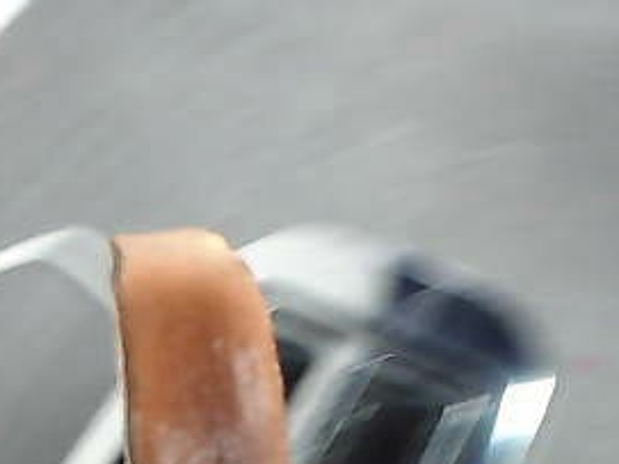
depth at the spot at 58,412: 24.4 inches
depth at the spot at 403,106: 30.0 inches
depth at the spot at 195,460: 4.4 inches
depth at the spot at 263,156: 29.1 inches
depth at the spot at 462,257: 26.5 inches
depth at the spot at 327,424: 15.8 inches
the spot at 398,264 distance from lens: 17.4 inches
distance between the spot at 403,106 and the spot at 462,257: 5.5 inches
